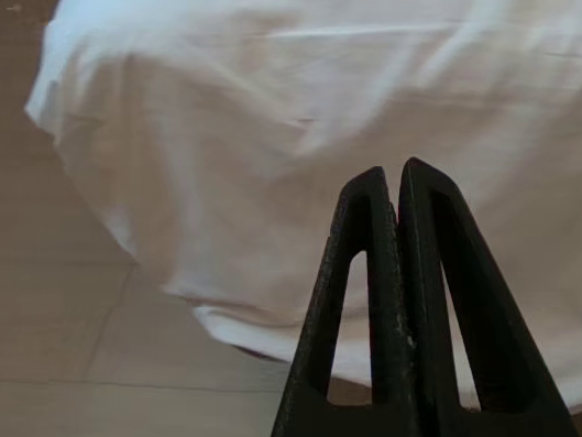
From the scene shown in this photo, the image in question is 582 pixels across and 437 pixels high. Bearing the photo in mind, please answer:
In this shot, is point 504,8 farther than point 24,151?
No

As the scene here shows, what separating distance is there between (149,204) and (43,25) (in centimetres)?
119.4

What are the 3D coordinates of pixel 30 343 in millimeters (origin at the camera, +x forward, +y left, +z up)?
(947, 338, -164)

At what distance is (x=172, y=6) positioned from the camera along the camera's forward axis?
0.426 meters

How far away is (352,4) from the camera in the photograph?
416mm

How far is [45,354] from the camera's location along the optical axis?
36.65 inches

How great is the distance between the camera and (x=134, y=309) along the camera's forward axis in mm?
971

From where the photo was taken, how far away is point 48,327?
962mm

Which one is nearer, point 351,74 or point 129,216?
point 351,74

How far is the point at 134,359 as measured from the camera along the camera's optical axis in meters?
0.916

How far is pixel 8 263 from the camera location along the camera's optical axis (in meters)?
1.048

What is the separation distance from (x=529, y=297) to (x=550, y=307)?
2.0 cm

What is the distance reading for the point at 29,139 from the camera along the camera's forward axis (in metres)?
1.255

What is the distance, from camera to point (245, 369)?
891 millimetres

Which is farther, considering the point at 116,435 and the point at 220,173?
the point at 116,435

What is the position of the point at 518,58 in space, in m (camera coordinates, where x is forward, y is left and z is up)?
(0.390, -0.127, 0.089)

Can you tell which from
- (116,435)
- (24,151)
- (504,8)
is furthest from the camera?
(24,151)

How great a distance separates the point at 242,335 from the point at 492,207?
21.0cm

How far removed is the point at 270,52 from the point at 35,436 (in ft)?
2.049

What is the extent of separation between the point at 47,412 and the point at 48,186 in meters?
0.418

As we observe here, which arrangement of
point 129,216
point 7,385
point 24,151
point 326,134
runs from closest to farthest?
point 326,134 → point 129,216 → point 7,385 → point 24,151

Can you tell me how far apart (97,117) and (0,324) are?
24.52 inches

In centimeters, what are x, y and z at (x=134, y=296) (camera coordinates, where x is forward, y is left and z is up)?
(98.6, 21.2, -10.7)
